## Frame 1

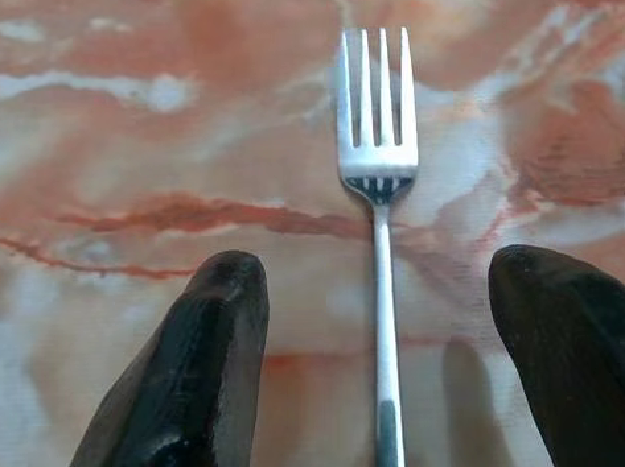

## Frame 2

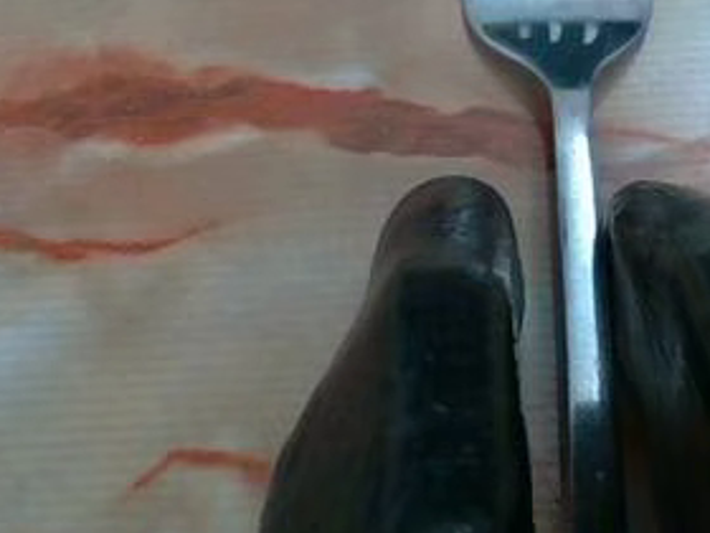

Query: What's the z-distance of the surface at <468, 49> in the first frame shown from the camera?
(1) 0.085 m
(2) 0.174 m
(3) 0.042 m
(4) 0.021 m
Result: (2)
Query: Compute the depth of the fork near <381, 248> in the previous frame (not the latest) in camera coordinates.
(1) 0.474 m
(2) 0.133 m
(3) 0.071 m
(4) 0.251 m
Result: (2)
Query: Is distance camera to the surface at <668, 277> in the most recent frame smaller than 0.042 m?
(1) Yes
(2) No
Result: (2)
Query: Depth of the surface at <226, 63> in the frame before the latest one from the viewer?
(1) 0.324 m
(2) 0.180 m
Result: (2)
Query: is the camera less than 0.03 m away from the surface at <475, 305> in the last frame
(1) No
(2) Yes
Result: (1)
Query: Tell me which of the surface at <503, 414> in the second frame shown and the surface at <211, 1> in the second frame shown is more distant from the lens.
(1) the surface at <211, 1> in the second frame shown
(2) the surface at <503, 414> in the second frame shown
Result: (1)
